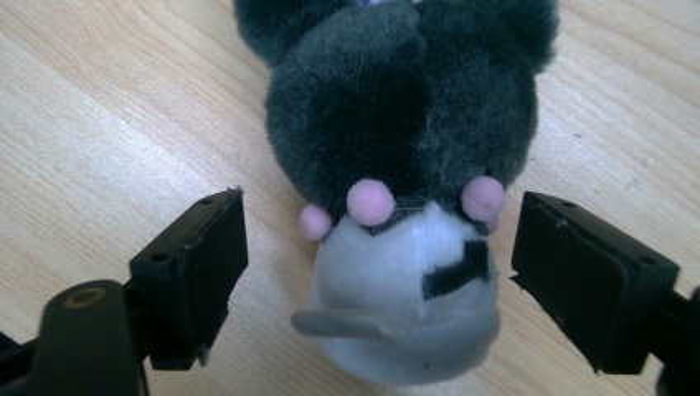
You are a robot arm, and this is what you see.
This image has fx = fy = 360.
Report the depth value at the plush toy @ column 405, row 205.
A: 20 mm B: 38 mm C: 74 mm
C

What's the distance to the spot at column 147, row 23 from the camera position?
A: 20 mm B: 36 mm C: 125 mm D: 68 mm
C

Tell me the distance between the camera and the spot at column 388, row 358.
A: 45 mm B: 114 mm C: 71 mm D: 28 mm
C

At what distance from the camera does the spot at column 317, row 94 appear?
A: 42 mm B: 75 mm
B

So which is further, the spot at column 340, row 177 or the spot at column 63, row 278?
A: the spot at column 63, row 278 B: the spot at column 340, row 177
A

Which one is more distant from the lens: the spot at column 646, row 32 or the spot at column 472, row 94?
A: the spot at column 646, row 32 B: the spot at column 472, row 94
A

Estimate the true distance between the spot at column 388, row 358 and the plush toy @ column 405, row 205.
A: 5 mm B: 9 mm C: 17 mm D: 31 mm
D

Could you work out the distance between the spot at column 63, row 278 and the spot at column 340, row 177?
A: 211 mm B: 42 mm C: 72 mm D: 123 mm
D

